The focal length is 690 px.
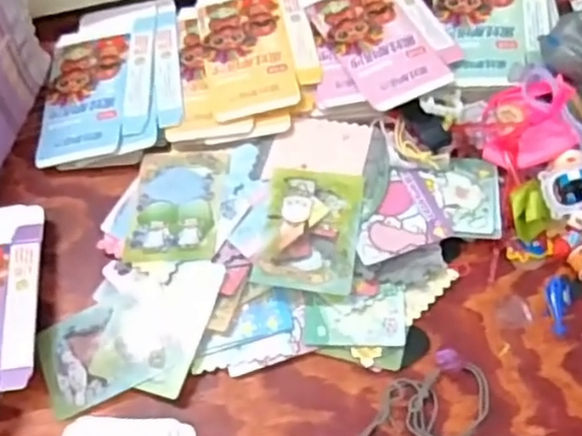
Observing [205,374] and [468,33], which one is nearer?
[205,374]

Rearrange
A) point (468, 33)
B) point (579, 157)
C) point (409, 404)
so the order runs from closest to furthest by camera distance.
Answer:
point (409, 404) < point (579, 157) < point (468, 33)

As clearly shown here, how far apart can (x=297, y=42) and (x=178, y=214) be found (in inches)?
6.42

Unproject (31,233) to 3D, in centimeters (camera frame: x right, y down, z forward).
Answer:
(-17.2, 1.1, 47.1)

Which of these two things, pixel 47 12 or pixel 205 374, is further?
pixel 47 12

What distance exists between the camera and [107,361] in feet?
1.418

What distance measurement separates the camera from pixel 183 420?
412mm

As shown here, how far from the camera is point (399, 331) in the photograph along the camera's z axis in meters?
0.421

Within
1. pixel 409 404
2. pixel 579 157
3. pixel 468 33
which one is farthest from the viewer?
pixel 468 33

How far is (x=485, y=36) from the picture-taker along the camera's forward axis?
51.5 centimetres

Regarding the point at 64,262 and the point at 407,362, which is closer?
the point at 407,362

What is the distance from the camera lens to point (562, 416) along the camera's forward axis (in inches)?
15.43

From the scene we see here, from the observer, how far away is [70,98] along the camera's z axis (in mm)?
539

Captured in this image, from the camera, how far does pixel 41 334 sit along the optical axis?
0.447 metres

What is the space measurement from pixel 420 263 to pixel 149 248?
0.177 metres

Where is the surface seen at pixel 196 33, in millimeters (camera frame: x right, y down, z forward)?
(-72, -142, 549)

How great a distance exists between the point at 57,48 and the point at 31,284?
0.214 m

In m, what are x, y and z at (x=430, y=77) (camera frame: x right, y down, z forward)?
(0.100, -0.099, 0.492)

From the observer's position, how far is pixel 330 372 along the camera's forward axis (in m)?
0.418

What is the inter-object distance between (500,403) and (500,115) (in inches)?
7.89

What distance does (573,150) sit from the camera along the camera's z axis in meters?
0.454

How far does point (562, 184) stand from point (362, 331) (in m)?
0.171

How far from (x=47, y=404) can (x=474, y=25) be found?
0.398 meters
